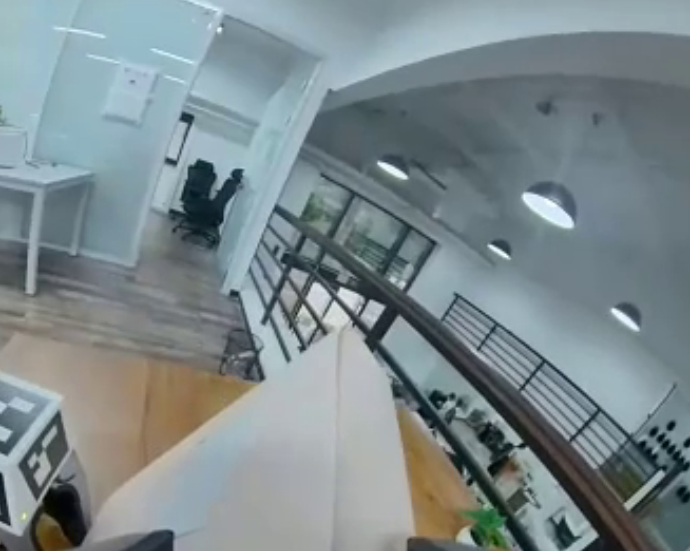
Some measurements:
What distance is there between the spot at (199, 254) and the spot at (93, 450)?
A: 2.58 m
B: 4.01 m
B
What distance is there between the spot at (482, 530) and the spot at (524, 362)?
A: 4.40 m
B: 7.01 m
B
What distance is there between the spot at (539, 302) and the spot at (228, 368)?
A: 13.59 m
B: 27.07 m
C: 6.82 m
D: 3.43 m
C
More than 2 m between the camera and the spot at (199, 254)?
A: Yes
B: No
A
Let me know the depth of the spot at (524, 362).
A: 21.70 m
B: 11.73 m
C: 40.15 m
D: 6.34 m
D
